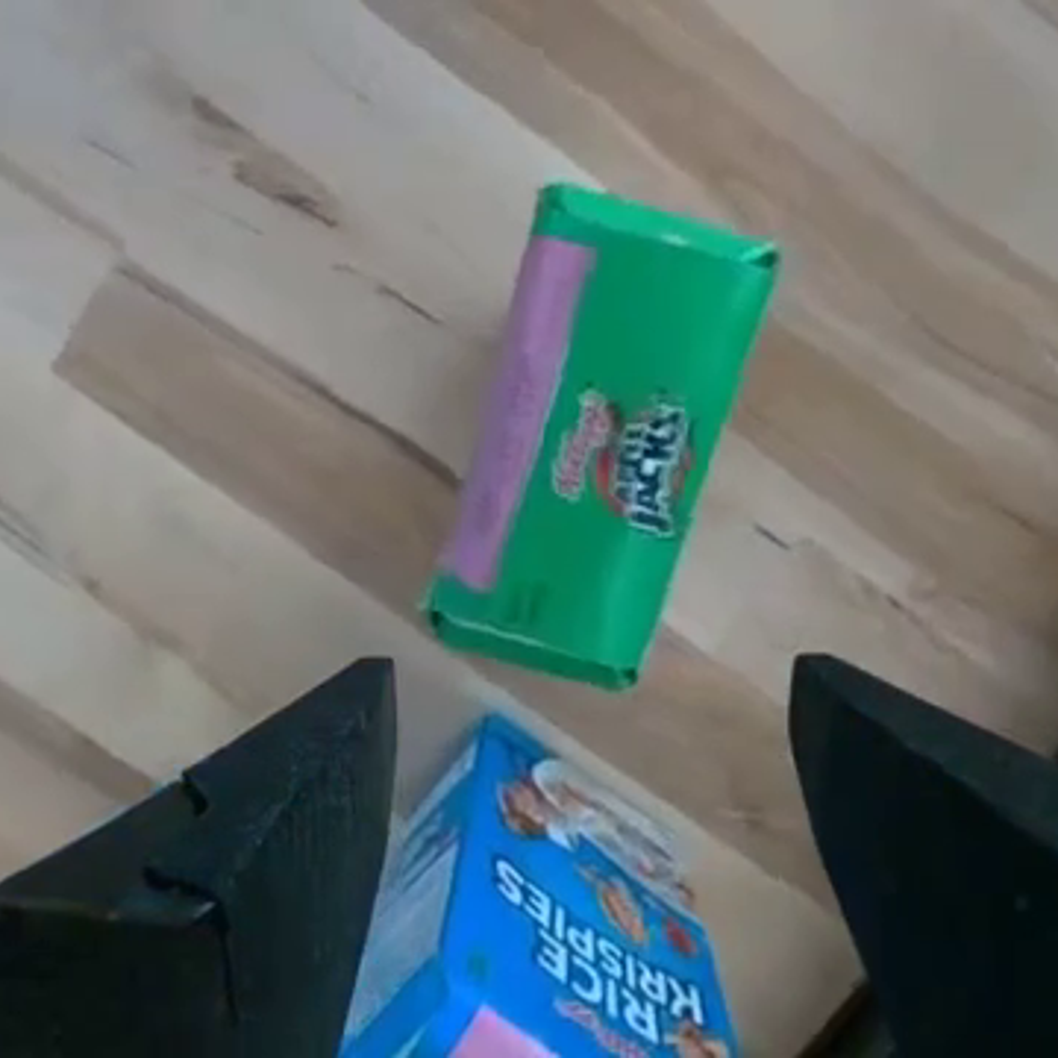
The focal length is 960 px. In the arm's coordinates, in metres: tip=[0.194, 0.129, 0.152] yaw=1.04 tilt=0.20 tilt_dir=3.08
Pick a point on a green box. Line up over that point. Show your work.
Green box: pixel (603, 442)
Going straight down, the gripper lands at: (605, 603)
Offset right in the picture ≈ -0.001 m
Offset up in the picture ≈ 0.025 m
Picture right, in the arm's axes = (cos(yaw), sin(yaw)) = (cos(1.04), sin(1.04)) = (0.506, 0.862)
Picture up, in the arm's axes = (-sin(yaw), cos(yaw)) = (-0.862, 0.506)
Move = offset right × picture right + offset up × picture up = -0.001 × (0.506, 0.862) + 0.025 × (-0.862, 0.506) = (-0.022, 0.012) m
Goal = tip + move = (0.194, 0.129) + (-0.022, 0.012) = (0.172, 0.141) m
Distance to move = √((-0.022)² + 0.012²) = 0.025 m
Lined up to begin with (within 0.02 m)? 0.025 ≥ 0.02, so no
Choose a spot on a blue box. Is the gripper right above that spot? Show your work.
Blue box: pixel (542, 927)
Going straight down, the gripper lands at: (605, 603)
Offset right in the picture ≈ -0.012 m
Offset up in the picture ≈ -0.079 m
Picture right, in the arm's axes = (cos(yaw), sin(yaw)) = (cos(1.04), sin(1.04)) = (0.506, 0.862)
Picture up, in the arm's axes = (-sin(yaw), cos(yaw)) = (-0.862, 0.506)
Move = offset right × picture right + offset up × picture up = -0.012 × (0.506, 0.862) + (-0.079) × (-0.862, 0.506) = (0.062, -0.050) m
Goal = tip + move = (0.194, 0.129) + (0.062, -0.050) = (0.256, 0.079) m
Distance to move = √(0.062² + (-0.050)²) = 0.080 m
Lined up (within 0.02 m)? 0.080 ≥ 0.02, so no
